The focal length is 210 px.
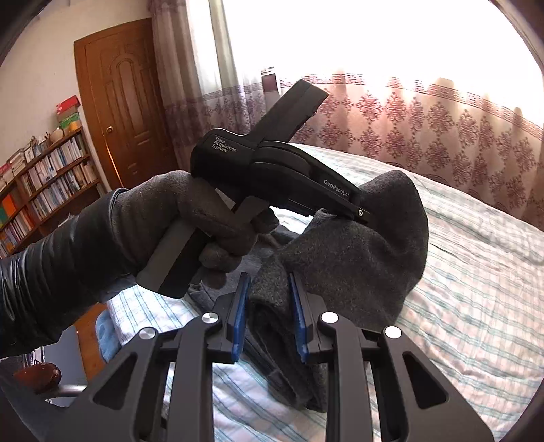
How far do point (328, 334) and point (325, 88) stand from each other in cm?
100.7

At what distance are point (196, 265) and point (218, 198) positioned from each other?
2.35 inches

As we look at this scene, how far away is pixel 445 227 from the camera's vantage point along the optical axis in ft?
1.213

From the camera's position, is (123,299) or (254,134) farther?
(123,299)

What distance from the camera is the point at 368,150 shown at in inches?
31.91

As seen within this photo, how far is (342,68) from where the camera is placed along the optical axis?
67.0cm

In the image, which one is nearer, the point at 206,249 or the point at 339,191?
the point at 339,191

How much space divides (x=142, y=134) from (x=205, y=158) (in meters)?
2.171

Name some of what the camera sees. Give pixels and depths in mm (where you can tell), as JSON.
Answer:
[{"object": "checked bed", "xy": [476, 306]}, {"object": "grey pants", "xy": [354, 258], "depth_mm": 137}, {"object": "door", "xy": [126, 112], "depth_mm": 1480}]

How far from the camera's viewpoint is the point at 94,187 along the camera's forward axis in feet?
4.738

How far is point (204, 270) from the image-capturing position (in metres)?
0.169

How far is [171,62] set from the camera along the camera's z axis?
4.146 feet

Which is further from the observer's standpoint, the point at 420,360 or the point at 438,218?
the point at 438,218

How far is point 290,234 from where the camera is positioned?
1.339 ft

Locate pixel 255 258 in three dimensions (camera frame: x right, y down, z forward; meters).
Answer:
(-0.027, 0.063, 0.393)

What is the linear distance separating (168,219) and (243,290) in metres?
0.095

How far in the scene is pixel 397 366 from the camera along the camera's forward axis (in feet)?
0.151

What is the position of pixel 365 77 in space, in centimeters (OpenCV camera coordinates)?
(38.9, -59.9, 62.9)
